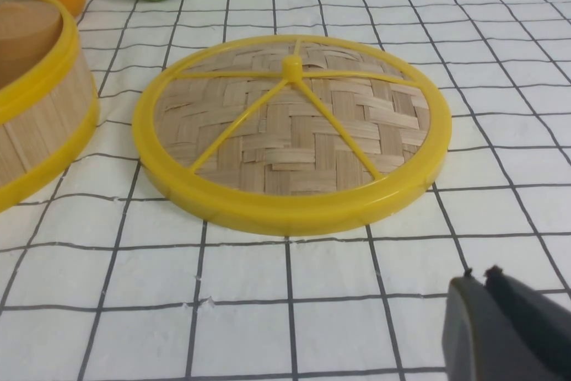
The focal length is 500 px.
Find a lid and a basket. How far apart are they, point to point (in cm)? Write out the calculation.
Lid: at (291, 129), depth: about 32.2 cm
Basket: at (6, 136), depth: about 29.6 cm
Offset in the image plane: about 16.9 cm
Depth offset = 32.2 - 29.6 = 2.6 cm
Straight-line distance = sqrt(offset in the image plane^2 + depth offset^2) = sqrt(16.9^2 + 2.6^2) = 17.1 cm
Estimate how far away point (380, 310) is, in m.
0.26
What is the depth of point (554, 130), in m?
0.36
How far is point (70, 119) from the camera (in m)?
0.34
